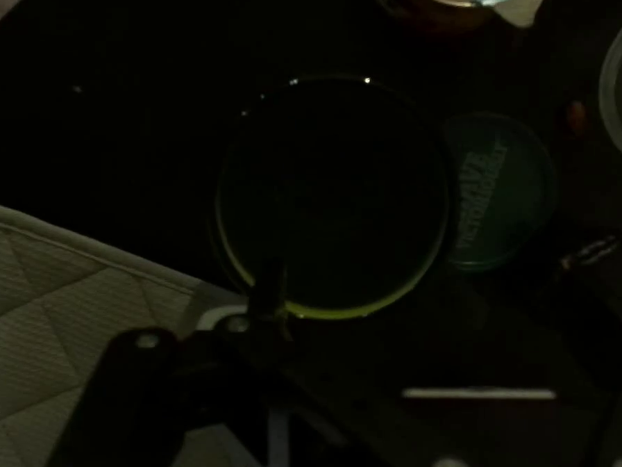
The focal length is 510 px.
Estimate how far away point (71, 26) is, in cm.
27.3
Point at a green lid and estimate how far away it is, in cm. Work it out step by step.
Location: (503, 162)
Edge pixels: (497, 115), (505, 261)
Apparent size = √((505 − 497)² + (261 − 115)²) = 146 px
Actual size ≈ 8.1 cm
Distance from the camera = focal length × actual size ÷ apparent size = 510 × 8.1 ÷ 146 = 28.3 cm
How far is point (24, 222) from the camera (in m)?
0.270
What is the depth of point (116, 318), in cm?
27.6
